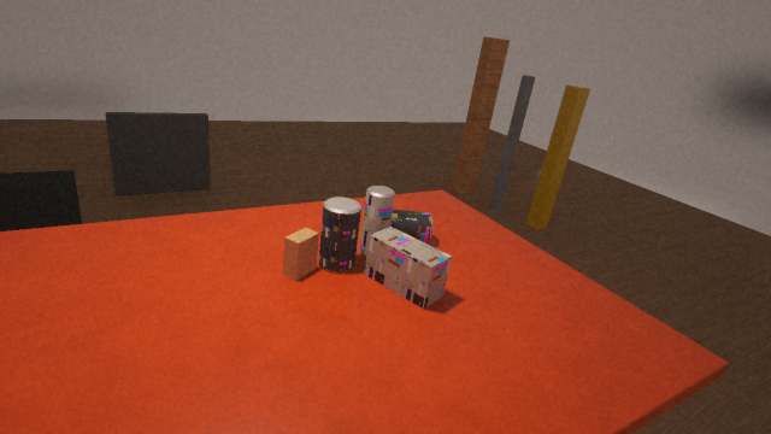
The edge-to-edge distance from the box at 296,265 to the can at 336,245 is 0.9 cm.
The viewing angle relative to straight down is 66°.
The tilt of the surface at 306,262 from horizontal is 90°.
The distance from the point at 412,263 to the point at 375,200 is 14.9 cm.
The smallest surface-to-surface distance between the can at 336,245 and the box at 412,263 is 2.4 cm.
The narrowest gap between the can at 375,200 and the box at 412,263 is 2.0 cm.
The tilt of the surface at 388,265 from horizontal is 90°.
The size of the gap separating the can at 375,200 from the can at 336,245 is 2.8 cm.
